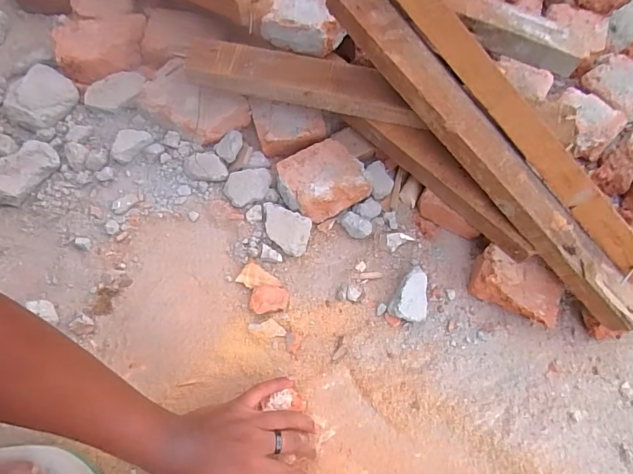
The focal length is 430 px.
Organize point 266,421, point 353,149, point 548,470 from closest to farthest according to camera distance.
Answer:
1. point 266,421
2. point 548,470
3. point 353,149

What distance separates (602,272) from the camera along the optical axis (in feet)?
1.66

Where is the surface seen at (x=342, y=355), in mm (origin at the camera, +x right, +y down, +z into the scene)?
(33, 151, 553)

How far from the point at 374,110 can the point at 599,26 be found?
18.21 inches

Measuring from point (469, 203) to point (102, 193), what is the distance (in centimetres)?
51.7

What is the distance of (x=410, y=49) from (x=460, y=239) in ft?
0.90

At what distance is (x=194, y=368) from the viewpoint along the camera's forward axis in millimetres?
545

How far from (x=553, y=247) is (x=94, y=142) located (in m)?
0.66

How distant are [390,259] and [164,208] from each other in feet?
1.10

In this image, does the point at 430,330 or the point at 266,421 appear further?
the point at 430,330

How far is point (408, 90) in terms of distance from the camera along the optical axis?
0.51 meters

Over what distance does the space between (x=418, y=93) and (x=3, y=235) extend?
0.59 metres

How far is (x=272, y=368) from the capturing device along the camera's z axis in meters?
0.55

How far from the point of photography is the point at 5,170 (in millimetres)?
623

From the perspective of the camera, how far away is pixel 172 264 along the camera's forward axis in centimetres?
59.9

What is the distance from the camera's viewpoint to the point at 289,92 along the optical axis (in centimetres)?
58.5

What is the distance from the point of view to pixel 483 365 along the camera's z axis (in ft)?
1.83

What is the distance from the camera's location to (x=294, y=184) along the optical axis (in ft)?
1.97

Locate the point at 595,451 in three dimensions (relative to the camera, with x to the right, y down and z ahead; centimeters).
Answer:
(33.5, 25.8, 52.0)

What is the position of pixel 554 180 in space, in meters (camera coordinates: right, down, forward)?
(0.278, -0.067, 0.506)

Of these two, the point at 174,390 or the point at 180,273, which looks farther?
the point at 180,273

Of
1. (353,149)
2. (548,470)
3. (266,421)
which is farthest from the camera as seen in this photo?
(353,149)

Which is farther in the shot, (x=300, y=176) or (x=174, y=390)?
(x=300, y=176)
